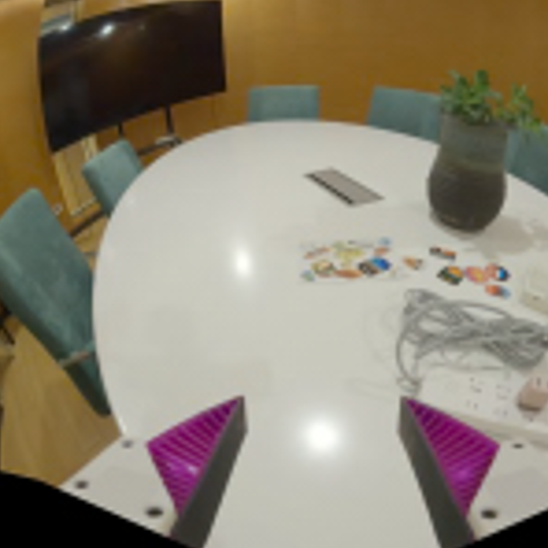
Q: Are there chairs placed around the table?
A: Yes, several chairs are placed around it.
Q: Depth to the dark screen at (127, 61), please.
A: roughly 1831 millimeters
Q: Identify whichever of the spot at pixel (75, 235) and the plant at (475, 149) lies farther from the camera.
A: the spot at pixel (75, 235)
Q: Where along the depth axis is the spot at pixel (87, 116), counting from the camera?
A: roughly 1866 millimeters
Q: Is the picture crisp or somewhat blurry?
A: Somewhat blurry
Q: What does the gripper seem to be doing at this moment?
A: Hovering open over the table, holding nothing
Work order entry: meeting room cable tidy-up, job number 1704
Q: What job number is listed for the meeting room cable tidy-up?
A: 1704
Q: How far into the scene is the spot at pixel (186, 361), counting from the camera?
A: roughly 486 millimeters
